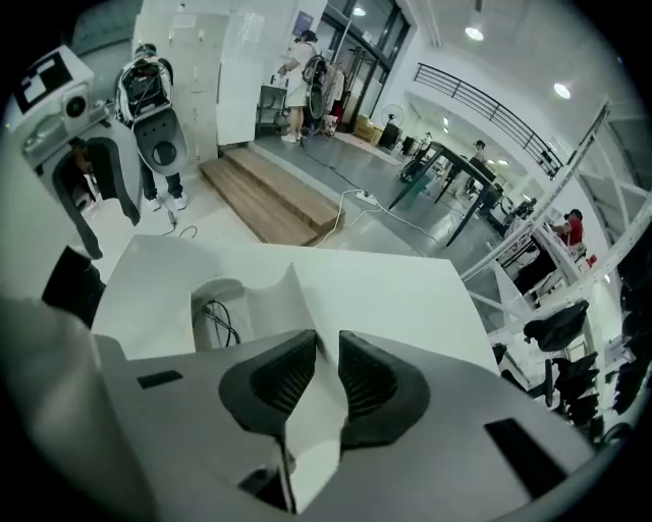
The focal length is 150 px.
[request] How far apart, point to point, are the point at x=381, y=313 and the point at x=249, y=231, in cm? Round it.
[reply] 123
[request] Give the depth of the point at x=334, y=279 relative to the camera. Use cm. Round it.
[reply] 20
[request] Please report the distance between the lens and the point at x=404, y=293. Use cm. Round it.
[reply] 22
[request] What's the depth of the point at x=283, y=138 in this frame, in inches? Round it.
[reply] 79
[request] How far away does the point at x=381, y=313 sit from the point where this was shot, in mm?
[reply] 188
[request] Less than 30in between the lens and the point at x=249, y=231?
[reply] No.
